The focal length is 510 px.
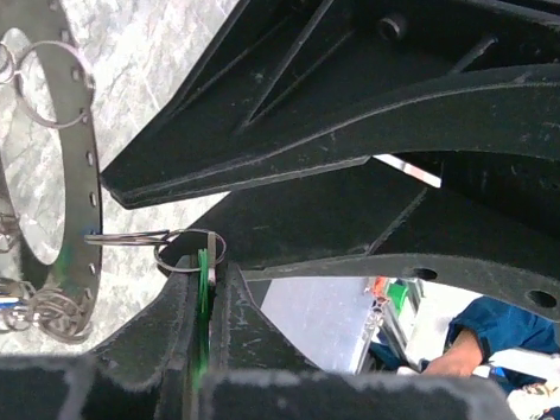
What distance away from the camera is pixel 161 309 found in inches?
3.98

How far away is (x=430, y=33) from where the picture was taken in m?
0.123

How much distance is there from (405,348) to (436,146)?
103.5cm

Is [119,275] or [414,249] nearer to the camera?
[414,249]

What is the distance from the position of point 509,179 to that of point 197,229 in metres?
0.093

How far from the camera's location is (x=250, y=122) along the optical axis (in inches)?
4.99

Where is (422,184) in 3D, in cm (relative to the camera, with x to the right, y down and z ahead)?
(4.4, -0.8, 16.2)

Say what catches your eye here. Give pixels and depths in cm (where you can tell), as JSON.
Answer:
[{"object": "keyring", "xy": [78, 177]}, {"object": "green key", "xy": [203, 278], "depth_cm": 12.3}]

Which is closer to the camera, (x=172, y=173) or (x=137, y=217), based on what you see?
(x=172, y=173)

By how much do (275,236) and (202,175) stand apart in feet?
0.146

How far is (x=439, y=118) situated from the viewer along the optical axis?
10.9 cm

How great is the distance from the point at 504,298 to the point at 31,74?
0.231 m

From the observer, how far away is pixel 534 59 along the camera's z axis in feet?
0.362

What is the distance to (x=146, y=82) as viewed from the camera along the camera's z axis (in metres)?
0.319

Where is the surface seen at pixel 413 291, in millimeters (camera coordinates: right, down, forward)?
(270, 166, 1075)

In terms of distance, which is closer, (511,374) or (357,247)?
(357,247)

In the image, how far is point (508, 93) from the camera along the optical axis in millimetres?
101

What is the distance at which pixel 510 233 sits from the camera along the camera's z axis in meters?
0.150
